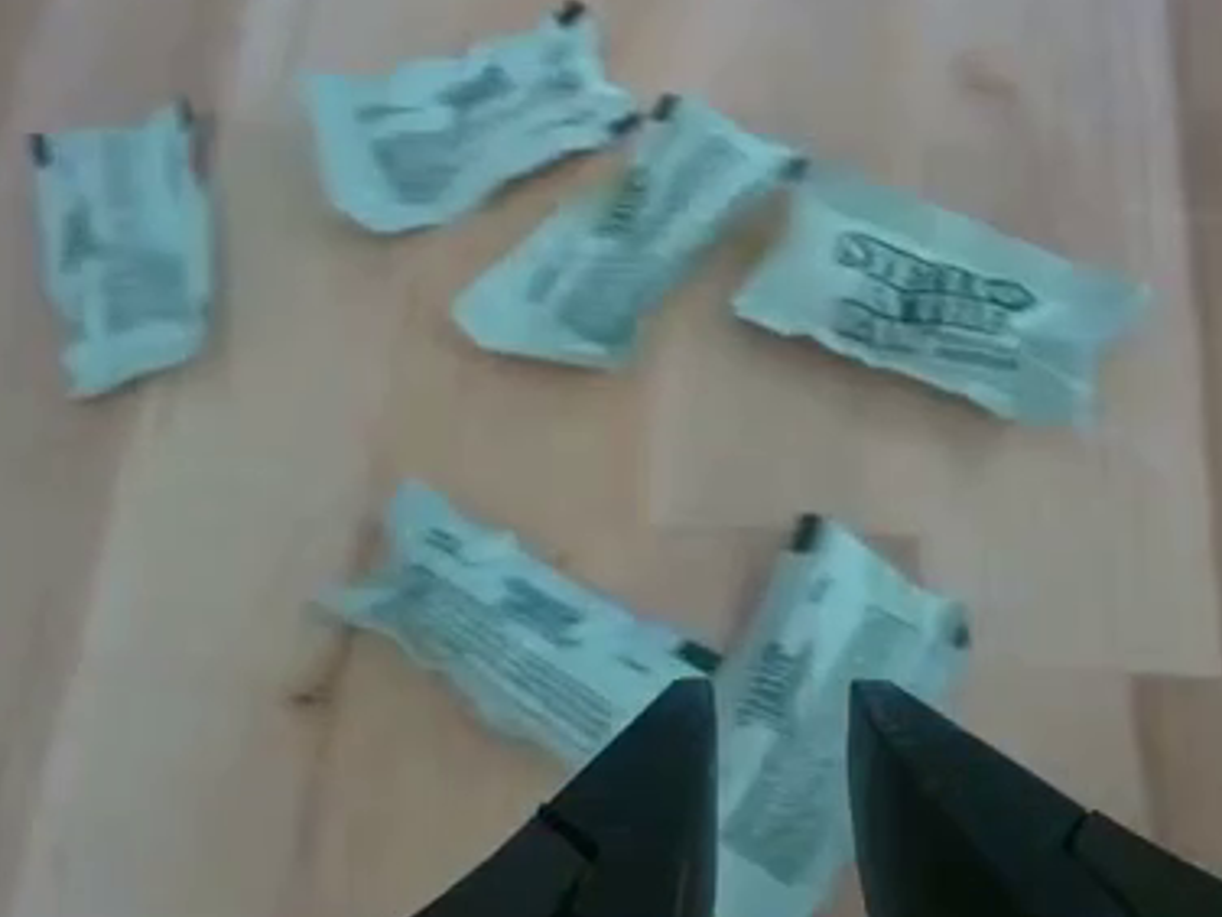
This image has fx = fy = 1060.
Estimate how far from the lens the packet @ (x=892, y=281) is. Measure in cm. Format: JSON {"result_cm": 17}
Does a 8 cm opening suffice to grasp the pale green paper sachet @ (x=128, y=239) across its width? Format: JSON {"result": true}
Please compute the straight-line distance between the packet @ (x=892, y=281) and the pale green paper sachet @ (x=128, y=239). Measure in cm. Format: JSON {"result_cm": 13}
